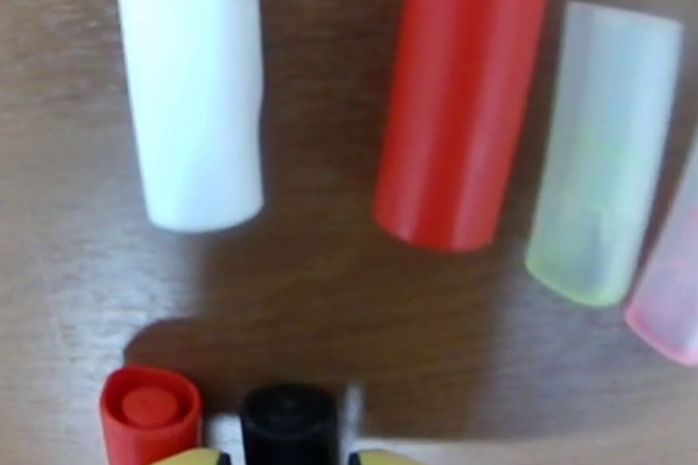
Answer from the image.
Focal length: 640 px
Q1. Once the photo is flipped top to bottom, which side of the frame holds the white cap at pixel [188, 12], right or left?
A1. left

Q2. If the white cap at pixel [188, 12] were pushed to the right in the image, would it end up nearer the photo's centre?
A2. yes

